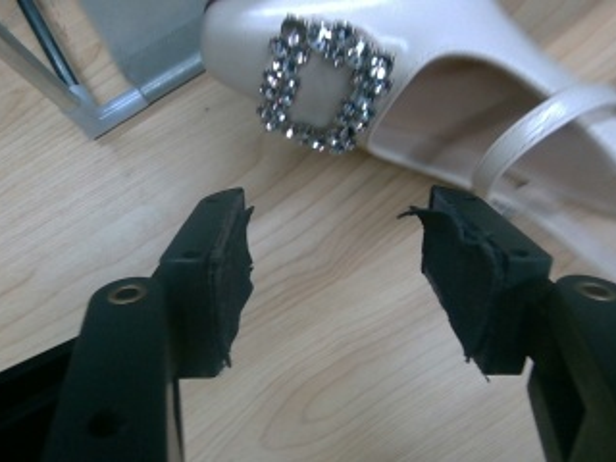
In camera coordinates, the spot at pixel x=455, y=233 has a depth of 93 millimetres.
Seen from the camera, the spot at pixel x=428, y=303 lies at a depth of 194 millimetres.
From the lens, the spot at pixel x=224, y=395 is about 193 millimetres away.
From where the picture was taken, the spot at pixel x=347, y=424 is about 187 millimetres away.
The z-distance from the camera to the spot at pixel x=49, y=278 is 208 millimetres.
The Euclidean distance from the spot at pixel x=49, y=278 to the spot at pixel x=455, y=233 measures 200 millimetres.
